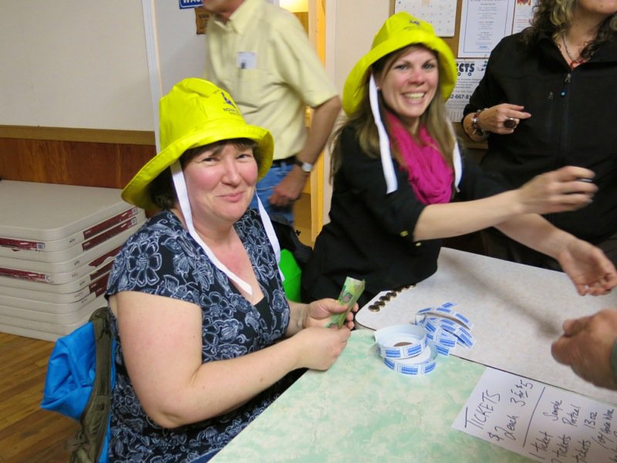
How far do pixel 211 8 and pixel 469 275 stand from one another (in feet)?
4.17

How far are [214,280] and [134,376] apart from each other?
9.4 inches

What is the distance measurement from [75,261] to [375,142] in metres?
1.84

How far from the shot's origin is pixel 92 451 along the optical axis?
1043 mm

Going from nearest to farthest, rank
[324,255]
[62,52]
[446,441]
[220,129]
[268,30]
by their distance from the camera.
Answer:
[446,441] → [220,129] → [324,255] → [268,30] → [62,52]

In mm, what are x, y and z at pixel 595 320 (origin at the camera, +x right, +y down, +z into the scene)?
(388, 120, 688)

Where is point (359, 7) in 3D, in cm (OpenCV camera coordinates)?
(24, -105, 238)

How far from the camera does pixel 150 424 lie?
3.46 feet

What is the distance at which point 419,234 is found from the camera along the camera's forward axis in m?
1.28

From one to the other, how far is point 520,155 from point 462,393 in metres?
1.12

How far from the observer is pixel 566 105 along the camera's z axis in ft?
5.52

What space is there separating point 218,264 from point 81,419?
422 mm

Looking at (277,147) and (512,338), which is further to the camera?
(277,147)

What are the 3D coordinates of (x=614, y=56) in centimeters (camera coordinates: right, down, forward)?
(97, -55, 161)

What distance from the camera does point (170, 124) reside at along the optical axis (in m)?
1.09

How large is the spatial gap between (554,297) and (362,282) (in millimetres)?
560

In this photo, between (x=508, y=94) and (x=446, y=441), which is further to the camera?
(x=508, y=94)

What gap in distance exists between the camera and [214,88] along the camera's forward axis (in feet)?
3.71

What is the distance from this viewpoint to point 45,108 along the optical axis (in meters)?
3.07

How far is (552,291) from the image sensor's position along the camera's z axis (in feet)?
4.53

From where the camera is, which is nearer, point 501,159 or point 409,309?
point 409,309

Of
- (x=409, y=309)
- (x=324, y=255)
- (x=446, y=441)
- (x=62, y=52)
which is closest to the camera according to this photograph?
(x=446, y=441)

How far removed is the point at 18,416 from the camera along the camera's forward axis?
203 cm
